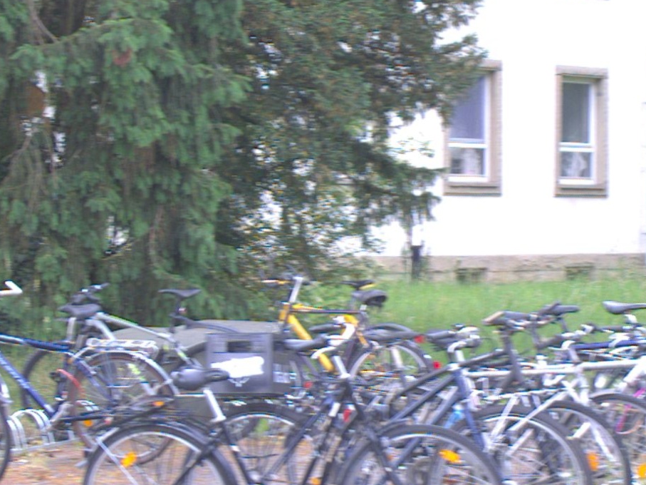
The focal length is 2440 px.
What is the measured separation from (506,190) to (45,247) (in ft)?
74.9

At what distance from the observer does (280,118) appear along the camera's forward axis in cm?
2232

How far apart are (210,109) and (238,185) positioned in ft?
15.6

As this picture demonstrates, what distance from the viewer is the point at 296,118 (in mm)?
22354

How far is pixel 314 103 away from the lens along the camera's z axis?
23.7m

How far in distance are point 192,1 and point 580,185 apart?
21.2 meters

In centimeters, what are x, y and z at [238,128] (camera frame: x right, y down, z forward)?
(-78, -104, 2259)

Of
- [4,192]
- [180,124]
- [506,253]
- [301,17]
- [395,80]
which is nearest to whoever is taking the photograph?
[180,124]

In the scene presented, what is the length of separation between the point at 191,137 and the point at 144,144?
0.48 m

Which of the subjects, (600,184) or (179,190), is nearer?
(179,190)

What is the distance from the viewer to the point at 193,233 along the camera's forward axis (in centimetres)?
1967

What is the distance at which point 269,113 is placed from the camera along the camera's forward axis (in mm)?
22305

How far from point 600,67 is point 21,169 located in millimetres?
24113

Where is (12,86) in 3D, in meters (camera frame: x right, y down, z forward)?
(-2.34, -1.16, 18.35)

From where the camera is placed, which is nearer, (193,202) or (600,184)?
(193,202)

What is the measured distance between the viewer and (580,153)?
139ft

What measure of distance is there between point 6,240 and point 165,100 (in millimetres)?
2168

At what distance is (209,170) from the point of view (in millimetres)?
19662

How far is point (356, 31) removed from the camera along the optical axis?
21930mm

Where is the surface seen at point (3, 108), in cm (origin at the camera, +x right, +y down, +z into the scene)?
(-243, -101, 1851)

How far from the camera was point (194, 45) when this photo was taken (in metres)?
19.4

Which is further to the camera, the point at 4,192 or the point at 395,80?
the point at 395,80

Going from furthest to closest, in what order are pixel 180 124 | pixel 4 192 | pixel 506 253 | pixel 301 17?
pixel 506 253 → pixel 301 17 → pixel 4 192 → pixel 180 124
